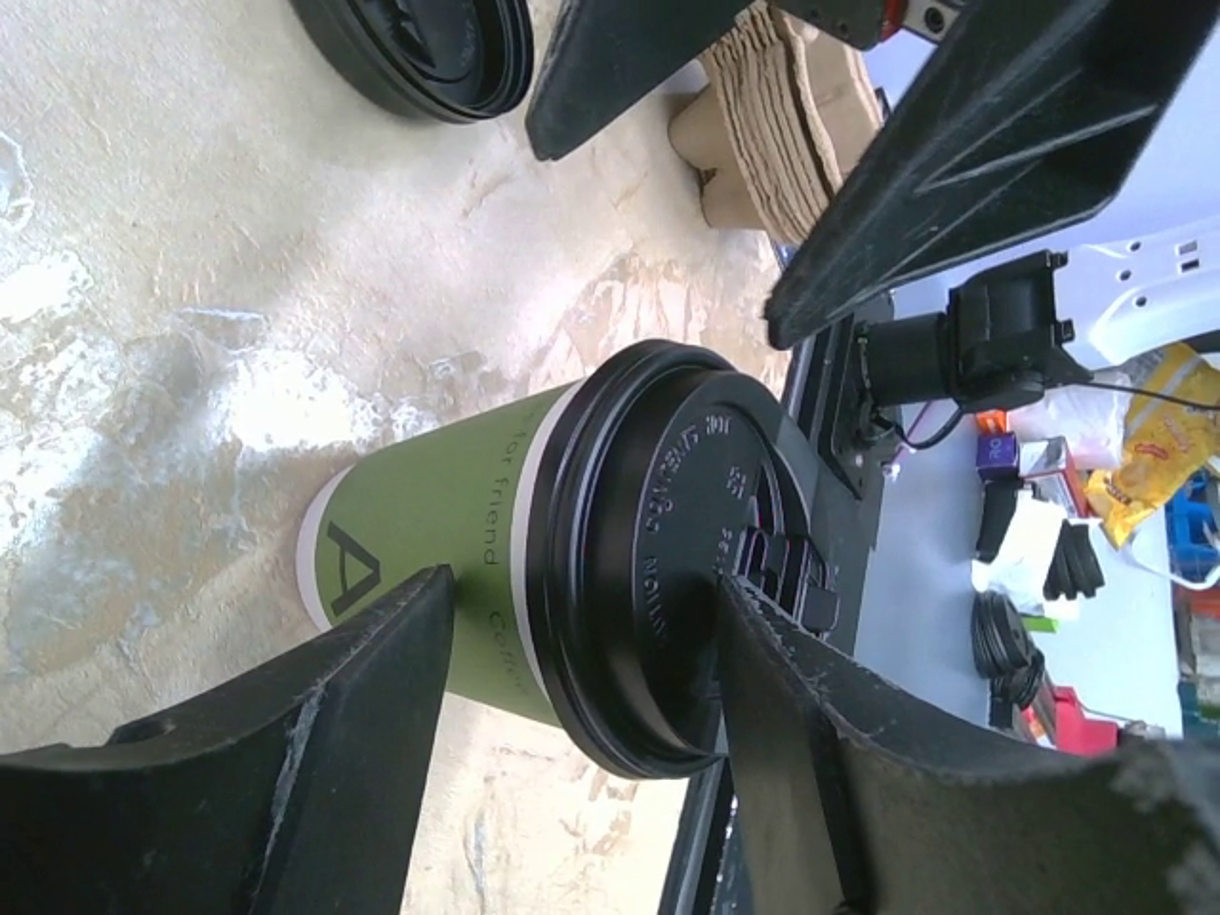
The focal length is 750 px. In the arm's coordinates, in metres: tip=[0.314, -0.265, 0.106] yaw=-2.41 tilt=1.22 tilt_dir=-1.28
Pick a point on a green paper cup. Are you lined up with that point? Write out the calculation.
Green paper cup: pixel (586, 509)
Where the gripper would land, going straight down: (581, 586)
Offset right in the image ≈ -0.016 m
Offset up in the image ≈ 0.013 m
Image right, in the arm's axes = (cos(yaw), sin(yaw)) = (cos(-2.41), sin(-2.41)) = (-0.744, -0.668)
Image up, in the arm's axes = (-sin(yaw), cos(yaw)) = (0.668, -0.744)
Move = offset right × image right + offset up × image up = -0.016 × (-0.744, -0.668) + 0.013 × (0.668, -0.744) = (0.021, 0.001) m
Target = tip + move = (0.314, -0.265) + (0.021, 0.001) = (0.335, -0.264) m
Distance to move = √(0.021² + 0.001²) = 0.021 m
Lined up (within 0.02 m)? 0.021 ≥ 0.02, so no
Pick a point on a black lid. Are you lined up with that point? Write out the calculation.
Black lid: pixel (450, 61)
Where the gripper would land, going straight down: (581, 586)
Offset right in the image ≈ 0.024 m, ignoring height (the point only appears left of the landing spot because of the viewpoint)
Offset up in the image ≈ 0.176 m
Image right, in the arm's axes = (cos(yaw), sin(yaw)) = (cos(-2.41), sin(-2.41)) = (-0.744, -0.668)
Image up, in the arm's axes = (-sin(yaw), cos(yaw)) = (0.668, -0.744)
Move = offset right × image right + offset up × image up = 0.024 × (-0.744, -0.668) + 0.176 × (0.668, -0.744) = (0.100, -0.147) m
Target = tip + move = (0.314, -0.265) + (0.100, -0.147) = (0.414, -0.412) m
Distance to move = √(0.100² + (-0.147)²) = 0.178 m
Lined up (within 0.02 m)? 0.178 ≥ 0.02, so no
